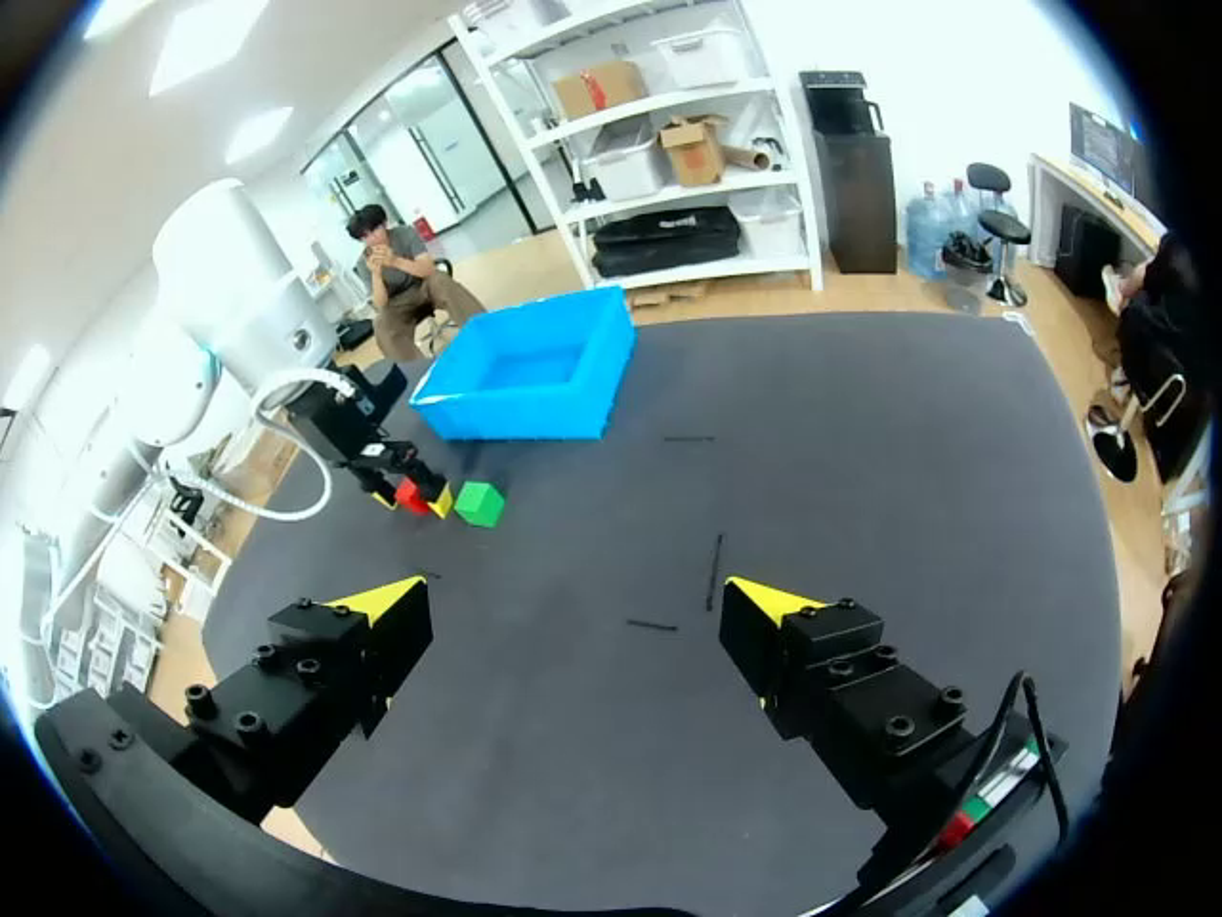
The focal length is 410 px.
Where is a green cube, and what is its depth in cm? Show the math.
Pixel: (482, 505)
Edge pixels: (458, 495), (501, 513)
Apparent span = √((501 - 458)² + (513 - 495)²) = 47 px
Real span ≈ 4.3 cm
Distance = focal length · real span / apparent span = 410 · 4.3 / 47 = 37.5 cm
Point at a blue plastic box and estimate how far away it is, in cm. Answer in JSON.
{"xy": [531, 371], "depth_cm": 50.4}
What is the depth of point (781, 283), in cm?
164.1
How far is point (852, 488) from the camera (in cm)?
25.4
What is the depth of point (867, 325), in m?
0.345
